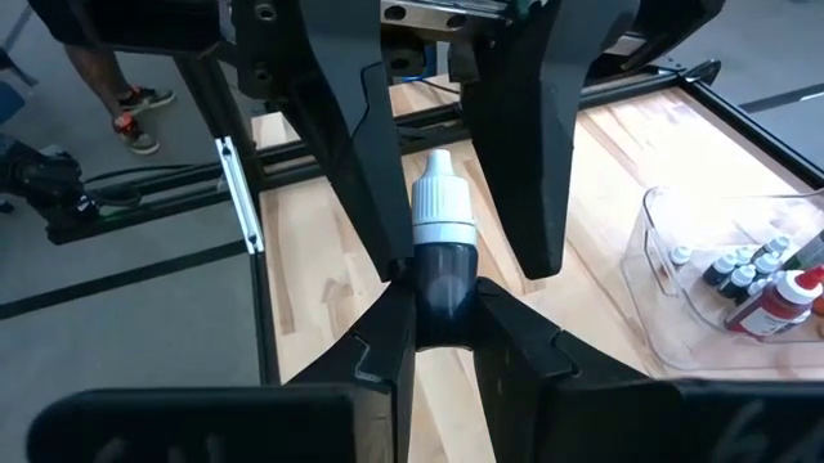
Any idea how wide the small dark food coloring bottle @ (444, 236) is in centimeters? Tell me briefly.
Close to 1.4 centimetres.
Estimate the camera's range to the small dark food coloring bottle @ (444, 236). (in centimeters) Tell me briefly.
9.6 centimetres or so.
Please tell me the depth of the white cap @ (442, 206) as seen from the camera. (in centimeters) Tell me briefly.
Roughly 9.9 centimetres.
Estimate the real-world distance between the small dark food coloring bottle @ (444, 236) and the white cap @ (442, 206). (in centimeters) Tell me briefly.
Somewhere around 0.7 centimetres.
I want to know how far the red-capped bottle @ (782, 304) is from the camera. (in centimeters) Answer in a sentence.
The camera is 38.0 centimetres from the red-capped bottle @ (782, 304).
